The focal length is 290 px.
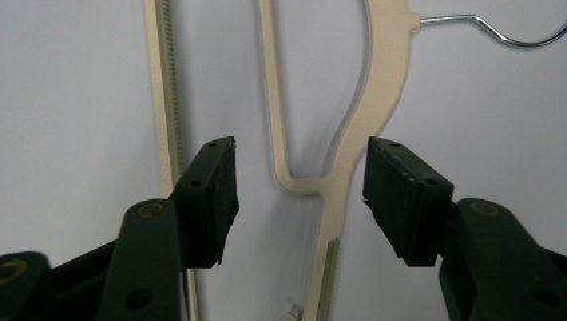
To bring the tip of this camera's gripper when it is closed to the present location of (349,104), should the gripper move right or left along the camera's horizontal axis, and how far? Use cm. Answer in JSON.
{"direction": "right", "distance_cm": 2.9}

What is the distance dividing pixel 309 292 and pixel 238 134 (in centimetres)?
8.8

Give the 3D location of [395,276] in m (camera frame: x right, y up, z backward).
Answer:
(0.057, -0.059, -0.147)

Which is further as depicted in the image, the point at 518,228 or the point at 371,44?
the point at 371,44

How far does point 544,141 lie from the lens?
0.465ft

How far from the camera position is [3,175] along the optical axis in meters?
0.157

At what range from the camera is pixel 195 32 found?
149 mm

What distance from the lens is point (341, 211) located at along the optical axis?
0.143m

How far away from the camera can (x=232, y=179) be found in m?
0.104

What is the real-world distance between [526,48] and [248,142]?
0.145 meters

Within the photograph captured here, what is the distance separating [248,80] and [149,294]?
118 millimetres

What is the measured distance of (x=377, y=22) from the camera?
0.143 metres

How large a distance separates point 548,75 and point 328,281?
0.149 m

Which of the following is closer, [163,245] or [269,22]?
[163,245]

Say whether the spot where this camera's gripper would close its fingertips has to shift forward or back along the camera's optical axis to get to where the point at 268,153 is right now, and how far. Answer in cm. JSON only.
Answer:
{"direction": "forward", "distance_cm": 4.1}

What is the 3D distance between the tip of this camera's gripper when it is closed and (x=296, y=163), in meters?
0.041

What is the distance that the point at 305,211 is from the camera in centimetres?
14.8

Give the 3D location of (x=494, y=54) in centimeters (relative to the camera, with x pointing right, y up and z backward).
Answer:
(10.4, 5.3, -14.2)

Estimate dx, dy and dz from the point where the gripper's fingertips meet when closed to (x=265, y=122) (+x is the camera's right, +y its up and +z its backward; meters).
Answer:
(-0.014, 0.015, -0.041)

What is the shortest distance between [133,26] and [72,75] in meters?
0.042

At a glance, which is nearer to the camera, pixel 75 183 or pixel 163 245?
pixel 163 245

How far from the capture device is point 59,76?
15.4 centimetres

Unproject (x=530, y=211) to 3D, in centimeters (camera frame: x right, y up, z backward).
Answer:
(12.2, -2.5, -14.3)

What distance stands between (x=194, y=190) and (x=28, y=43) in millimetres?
156

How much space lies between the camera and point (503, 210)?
0.072 m
